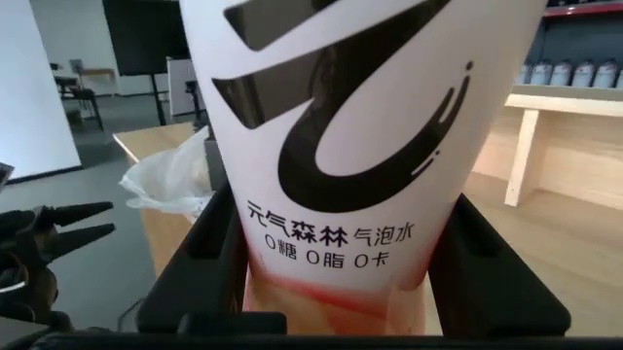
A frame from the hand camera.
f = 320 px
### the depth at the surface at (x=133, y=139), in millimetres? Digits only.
1065

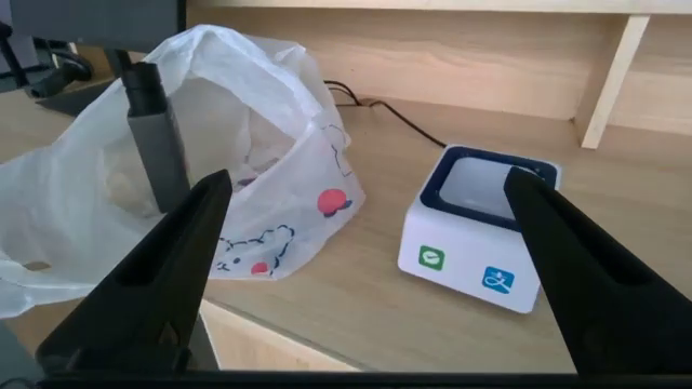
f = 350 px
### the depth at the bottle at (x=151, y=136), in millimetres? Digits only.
315

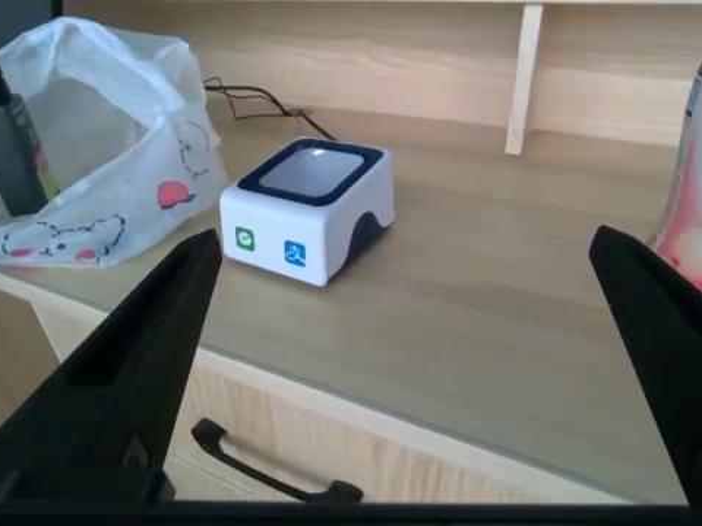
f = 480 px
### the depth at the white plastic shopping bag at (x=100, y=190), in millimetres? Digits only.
401

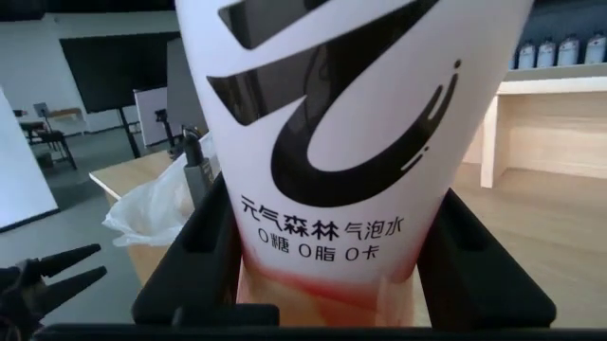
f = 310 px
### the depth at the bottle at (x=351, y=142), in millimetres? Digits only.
56

